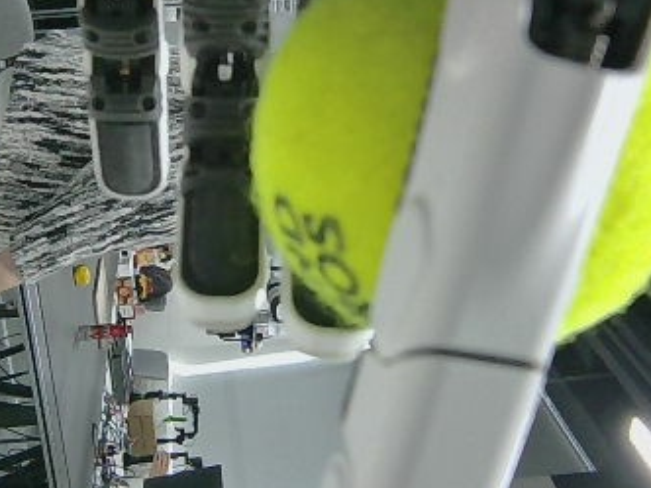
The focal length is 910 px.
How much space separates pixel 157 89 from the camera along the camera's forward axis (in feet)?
0.57

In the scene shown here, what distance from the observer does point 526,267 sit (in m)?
0.08

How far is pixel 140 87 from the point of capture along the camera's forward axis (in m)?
0.17

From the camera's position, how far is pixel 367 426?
0.285 feet

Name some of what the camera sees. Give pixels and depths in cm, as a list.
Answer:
- ball [355,128]: 9.6 cm

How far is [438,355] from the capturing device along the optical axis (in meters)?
0.08

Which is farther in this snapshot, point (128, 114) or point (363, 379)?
point (128, 114)

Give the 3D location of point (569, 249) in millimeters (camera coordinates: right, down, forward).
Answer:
(21, 0, 80)

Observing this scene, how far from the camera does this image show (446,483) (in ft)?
0.28

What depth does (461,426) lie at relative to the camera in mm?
84

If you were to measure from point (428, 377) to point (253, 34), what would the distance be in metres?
0.09

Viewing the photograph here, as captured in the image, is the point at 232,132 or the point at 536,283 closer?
the point at 536,283

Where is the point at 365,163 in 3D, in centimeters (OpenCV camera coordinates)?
(0.4, -0.9, 9.7)

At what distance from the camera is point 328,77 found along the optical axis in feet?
0.32

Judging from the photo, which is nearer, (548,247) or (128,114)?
(548,247)

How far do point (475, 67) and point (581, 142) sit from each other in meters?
0.01

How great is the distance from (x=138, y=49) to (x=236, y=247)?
0.04 metres

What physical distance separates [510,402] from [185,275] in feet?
0.32
